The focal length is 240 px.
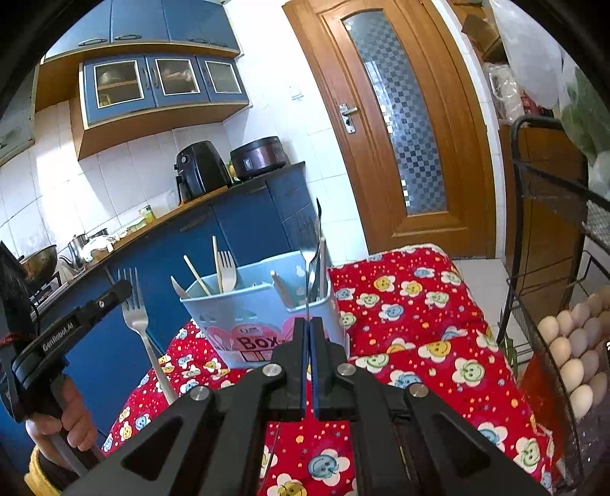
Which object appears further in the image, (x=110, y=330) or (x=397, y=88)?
(x=397, y=88)

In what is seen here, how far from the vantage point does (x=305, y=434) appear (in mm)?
197

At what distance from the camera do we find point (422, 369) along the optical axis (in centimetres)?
21.2

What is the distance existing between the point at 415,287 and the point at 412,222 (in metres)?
1.065

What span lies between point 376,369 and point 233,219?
33.25 inches

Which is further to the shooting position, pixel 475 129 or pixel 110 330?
pixel 475 129

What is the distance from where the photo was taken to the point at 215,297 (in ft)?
0.813

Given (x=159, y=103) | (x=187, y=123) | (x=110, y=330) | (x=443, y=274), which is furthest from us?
(x=187, y=123)

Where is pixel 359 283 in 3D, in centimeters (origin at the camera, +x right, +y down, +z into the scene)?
(9.9, 3.3, 42.0)

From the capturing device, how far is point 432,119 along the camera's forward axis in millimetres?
922

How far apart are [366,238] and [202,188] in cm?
101.3

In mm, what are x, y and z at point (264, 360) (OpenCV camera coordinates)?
(-54, 126, 289)

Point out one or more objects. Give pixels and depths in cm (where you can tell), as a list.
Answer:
- light blue utensil box (263,321): 25.4 cm
- black wire rack (553,267)
- red flowered tablecloth (419,328): 27.4 cm

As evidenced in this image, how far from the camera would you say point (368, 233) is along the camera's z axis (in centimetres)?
143.1

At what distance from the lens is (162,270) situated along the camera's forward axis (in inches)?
25.53

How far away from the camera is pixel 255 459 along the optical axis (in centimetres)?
4.5

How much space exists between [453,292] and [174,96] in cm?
133.9

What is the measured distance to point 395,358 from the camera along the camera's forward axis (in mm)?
240
